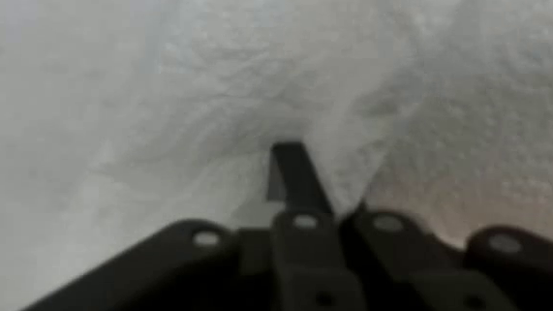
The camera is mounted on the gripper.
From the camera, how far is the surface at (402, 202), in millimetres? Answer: about 181 millimetres
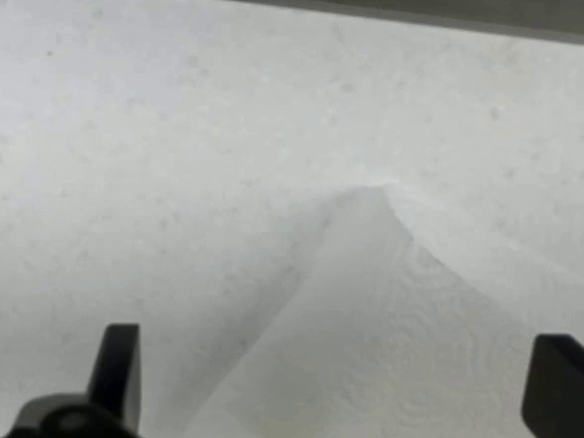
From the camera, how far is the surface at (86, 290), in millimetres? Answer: about 288 millimetres
